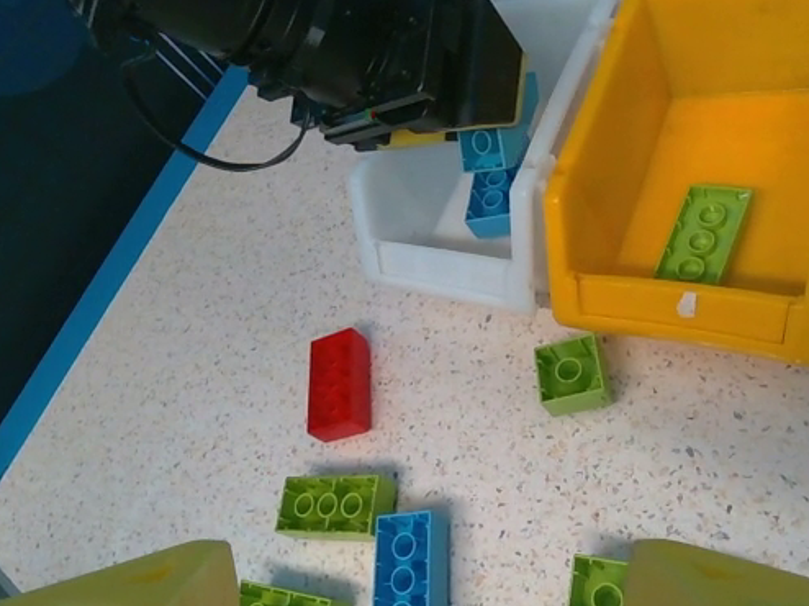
If you spun the picture half a turn, which of the small square green brick seen at (570, 372) or the long blue brick seen at (408, 578) would sit higher in the frame?
the long blue brick
In image pixel coordinates, with x growing rightward, does the long blue brick seen at (408, 578) have a larger x value than the small square green brick seen at (570, 372)?
no
Which object has less sideways clearance from the picture's right border, the small square green brick seen at (570, 372) or the long blue brick seen at (408, 578)?
the small square green brick
